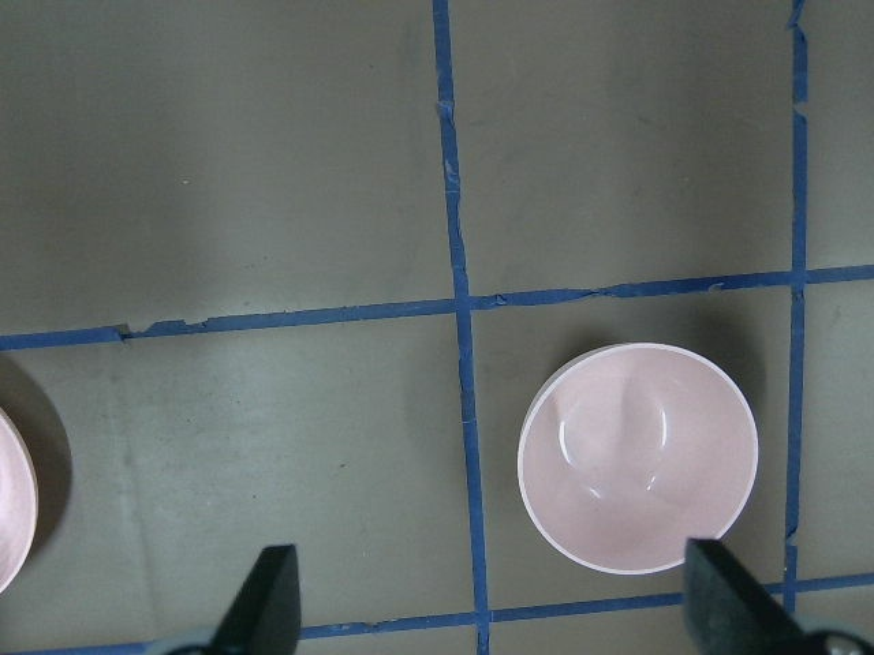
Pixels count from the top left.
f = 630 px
### How far apart are the fingertips and the bowl near (x=638, y=444)? I need it in meters. Reply in plain English.
From the fingertips, the distance to the bowl near (x=638, y=444) comes to 0.321 metres.

